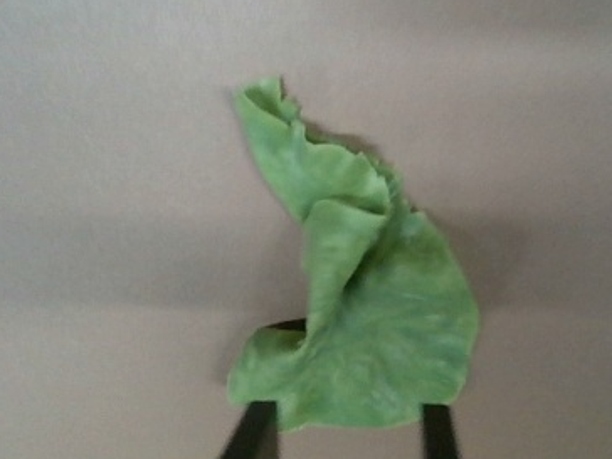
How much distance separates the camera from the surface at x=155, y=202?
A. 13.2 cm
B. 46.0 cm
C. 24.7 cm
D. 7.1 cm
C
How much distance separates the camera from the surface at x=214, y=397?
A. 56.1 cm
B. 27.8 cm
B
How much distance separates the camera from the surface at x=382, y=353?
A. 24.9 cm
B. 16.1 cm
A
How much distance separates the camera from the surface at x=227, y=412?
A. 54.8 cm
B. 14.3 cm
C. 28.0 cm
C
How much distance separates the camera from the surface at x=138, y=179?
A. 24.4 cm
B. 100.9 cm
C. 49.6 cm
A
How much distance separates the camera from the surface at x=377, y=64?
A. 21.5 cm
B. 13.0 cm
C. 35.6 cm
A
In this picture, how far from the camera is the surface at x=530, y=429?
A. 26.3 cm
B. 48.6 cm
A
